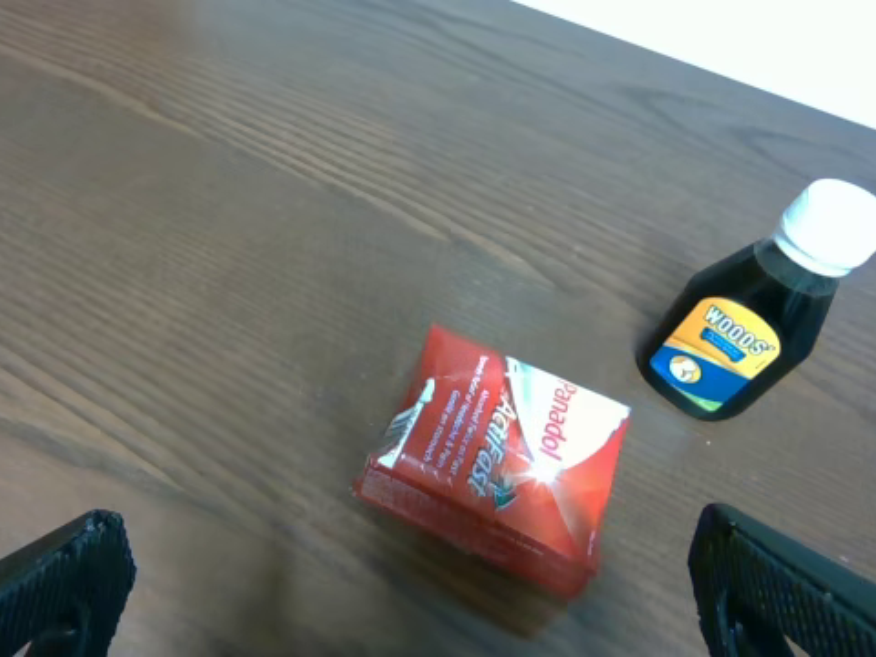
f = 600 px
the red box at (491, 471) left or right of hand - right
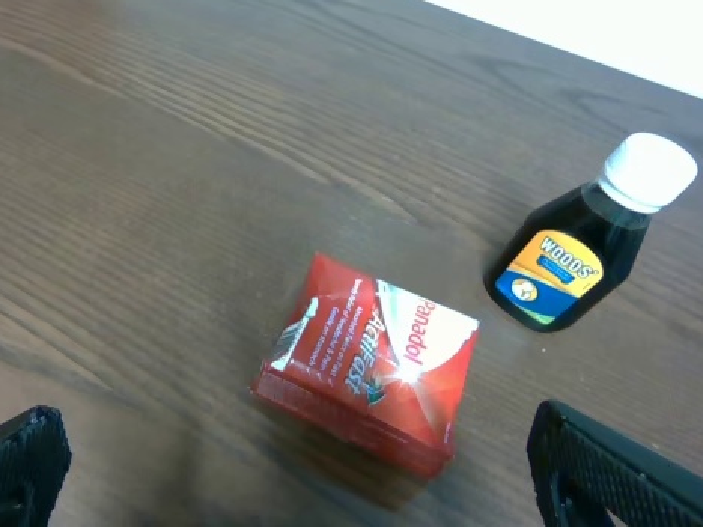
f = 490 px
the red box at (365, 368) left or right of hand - right
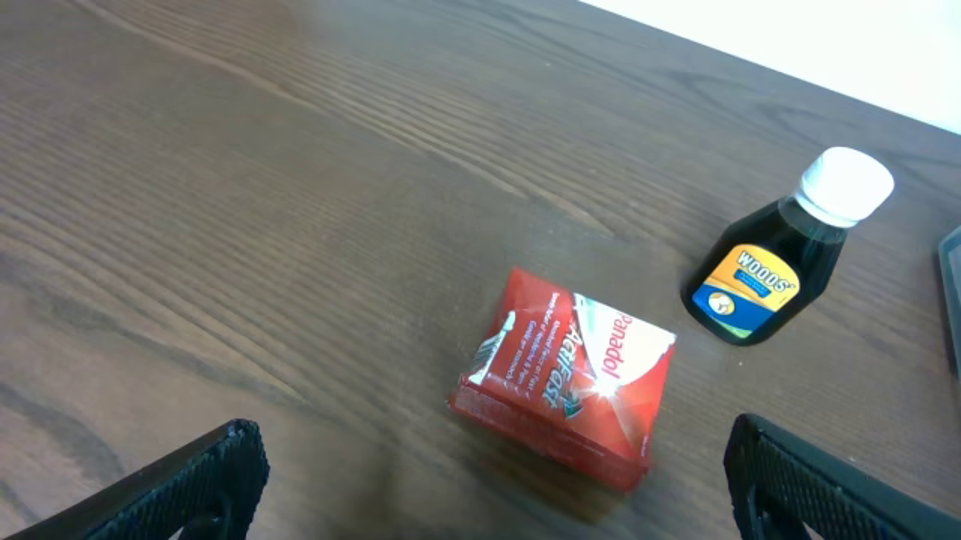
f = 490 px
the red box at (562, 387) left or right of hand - right
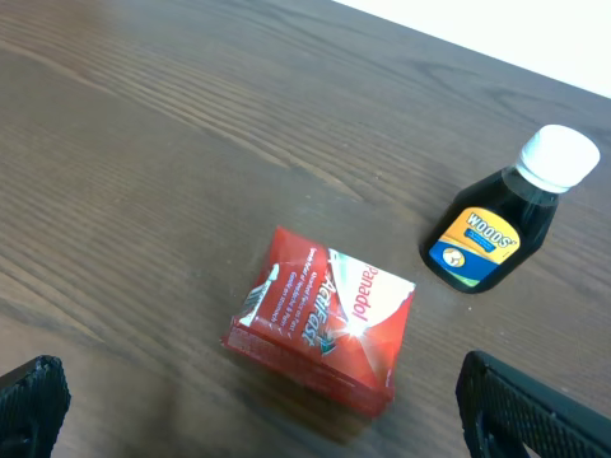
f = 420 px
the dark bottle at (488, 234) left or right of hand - right
